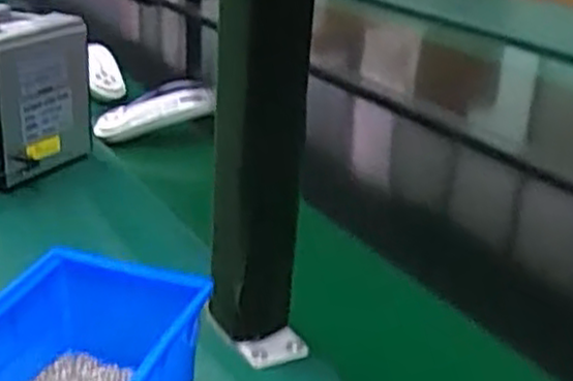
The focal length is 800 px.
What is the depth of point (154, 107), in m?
0.933
